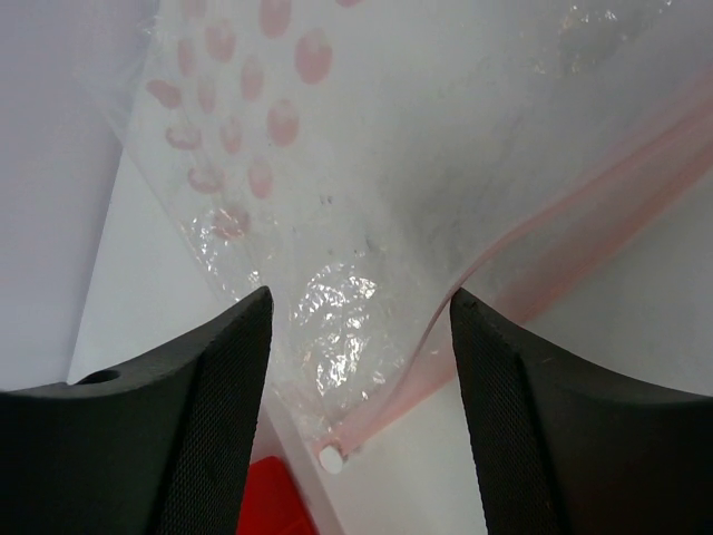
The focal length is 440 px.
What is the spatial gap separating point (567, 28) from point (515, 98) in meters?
0.026

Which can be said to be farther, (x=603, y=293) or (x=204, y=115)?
(x=204, y=115)

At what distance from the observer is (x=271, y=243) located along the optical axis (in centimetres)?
28.4

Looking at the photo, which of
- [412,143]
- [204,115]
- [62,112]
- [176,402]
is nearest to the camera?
[176,402]

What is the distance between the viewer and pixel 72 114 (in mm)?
399

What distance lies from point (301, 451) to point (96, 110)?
348 mm

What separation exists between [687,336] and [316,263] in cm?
17.5

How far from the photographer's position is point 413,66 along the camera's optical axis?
18.8 centimetres

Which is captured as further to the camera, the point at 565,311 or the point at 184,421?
the point at 565,311

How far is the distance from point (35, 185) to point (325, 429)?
39.3cm

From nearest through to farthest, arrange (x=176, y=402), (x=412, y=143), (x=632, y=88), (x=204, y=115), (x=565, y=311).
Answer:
(x=176, y=402)
(x=632, y=88)
(x=565, y=311)
(x=412, y=143)
(x=204, y=115)

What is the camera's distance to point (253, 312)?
0.116 meters

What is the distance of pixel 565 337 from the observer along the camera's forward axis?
15.7 cm

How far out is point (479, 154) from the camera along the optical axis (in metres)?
0.170

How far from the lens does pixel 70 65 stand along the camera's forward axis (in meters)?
0.363

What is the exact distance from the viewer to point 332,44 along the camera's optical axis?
221 millimetres

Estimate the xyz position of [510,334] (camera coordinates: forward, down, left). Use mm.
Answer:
(98, 20, -36)

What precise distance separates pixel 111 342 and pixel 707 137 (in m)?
0.577

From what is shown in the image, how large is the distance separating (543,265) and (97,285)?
546mm

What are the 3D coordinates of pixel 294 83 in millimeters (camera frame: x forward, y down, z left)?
(245, -89, 30)

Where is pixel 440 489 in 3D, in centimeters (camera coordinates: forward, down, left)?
(20.4, 11.7, -4.4)

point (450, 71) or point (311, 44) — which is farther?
point (311, 44)

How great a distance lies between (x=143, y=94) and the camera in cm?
40.0
